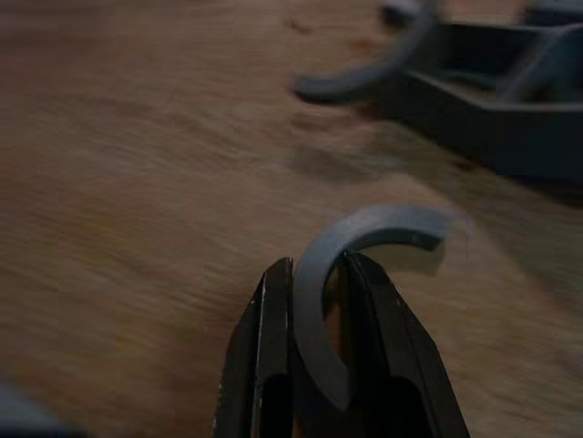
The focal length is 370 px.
- From where this photo was taken, how far away is the surface at (181, 321)?
- 0.11 meters.
- Depth of the surface at (184, 140) from the viewer?
- 0.15 meters.
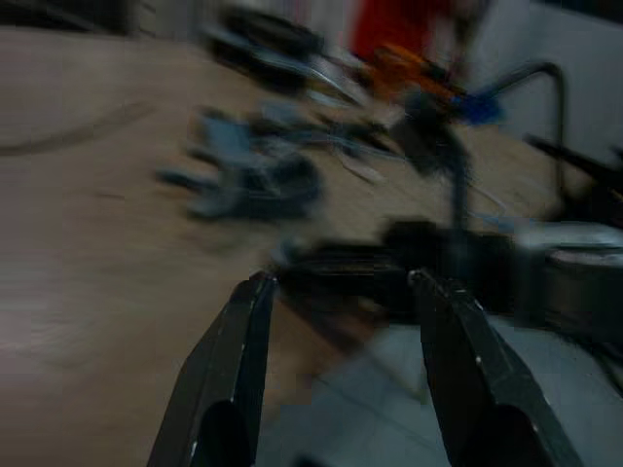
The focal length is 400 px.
- From where this photo was taken, how far away is the surface at (462, 239)?
- 0.23 meters.
- Depth of the surface at (76, 128) from the viewer?
- 0.38 meters.
